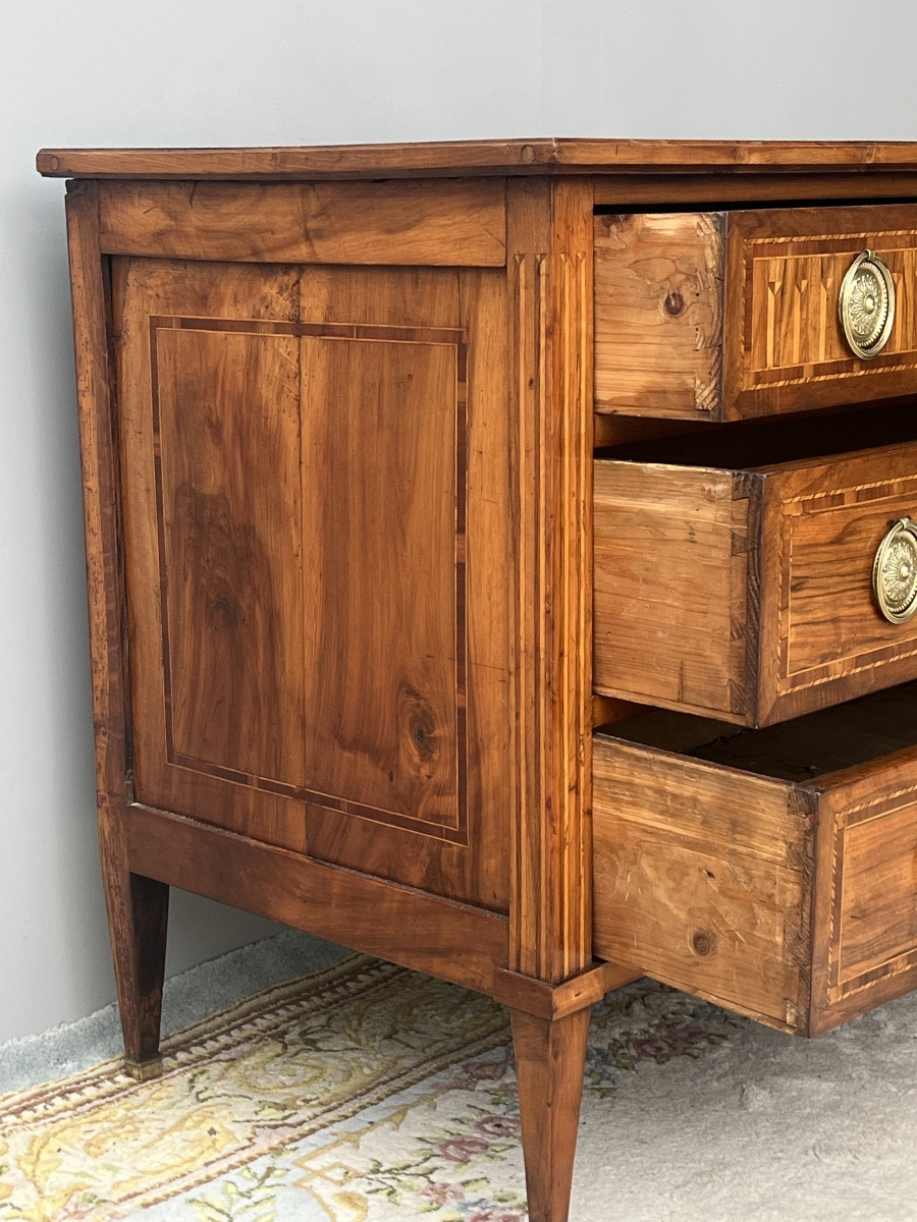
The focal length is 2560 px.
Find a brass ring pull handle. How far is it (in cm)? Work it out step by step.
Location: (867, 304)
Edges: (866, 358), (868, 251)
Apparent span = sqrt((868 - 866)^2 + (358 - 251)^2) = 107 px
True span ≈ 8.5 cm
Distance from the camera = focal length * true span / apparent span = 2560 * 8.5 / 107 = 203.4 cm
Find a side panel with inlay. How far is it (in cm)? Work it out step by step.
Location: (323, 558)
Edges: (274, 270), (372, 872)
Apparent span = sqrt((372 - 274)^2 + (872 - 270)^2) = 610 px
True span ≈ 52.0 cm
Distance from the camera = focal length * true span / apparent span = 2560 * 52.0 / 610 = 218.2 cm
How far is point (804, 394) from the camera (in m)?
1.99
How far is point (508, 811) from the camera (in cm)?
206.8
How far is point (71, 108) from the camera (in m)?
2.39
